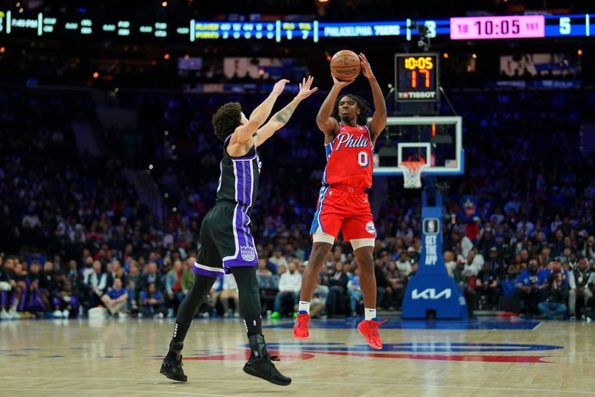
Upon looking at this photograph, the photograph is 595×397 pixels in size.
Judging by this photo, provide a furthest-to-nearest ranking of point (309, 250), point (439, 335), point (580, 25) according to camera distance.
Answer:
point (580, 25) > point (309, 250) > point (439, 335)

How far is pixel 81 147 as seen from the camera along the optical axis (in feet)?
104

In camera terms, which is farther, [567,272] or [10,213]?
[10,213]

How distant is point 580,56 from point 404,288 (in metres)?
15.9

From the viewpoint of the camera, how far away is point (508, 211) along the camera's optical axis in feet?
78.5

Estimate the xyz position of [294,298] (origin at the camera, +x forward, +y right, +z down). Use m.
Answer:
(18.43, -0.07, 2.01)

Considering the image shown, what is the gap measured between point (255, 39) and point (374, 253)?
11.4 metres

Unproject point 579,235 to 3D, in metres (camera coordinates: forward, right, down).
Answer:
(21.36, 6.59, 0.85)

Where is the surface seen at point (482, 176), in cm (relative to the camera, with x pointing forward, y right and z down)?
(2795, 566, -67)

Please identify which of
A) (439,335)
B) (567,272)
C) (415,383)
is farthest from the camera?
(567,272)

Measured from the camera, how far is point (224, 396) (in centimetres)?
593

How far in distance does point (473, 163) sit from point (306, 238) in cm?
715

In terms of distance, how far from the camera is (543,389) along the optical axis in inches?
244

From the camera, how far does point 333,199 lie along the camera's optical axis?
775 cm

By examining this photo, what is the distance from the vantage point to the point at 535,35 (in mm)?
27246

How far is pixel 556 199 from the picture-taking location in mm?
25407

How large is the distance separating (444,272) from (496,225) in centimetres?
657

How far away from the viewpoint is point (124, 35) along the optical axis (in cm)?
2989

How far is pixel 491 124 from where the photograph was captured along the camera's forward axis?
31.0 m

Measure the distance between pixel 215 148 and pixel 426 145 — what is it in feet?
55.2

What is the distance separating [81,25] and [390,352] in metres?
22.9

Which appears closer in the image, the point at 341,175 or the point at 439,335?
the point at 341,175

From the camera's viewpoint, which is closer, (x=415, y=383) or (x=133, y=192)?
(x=415, y=383)
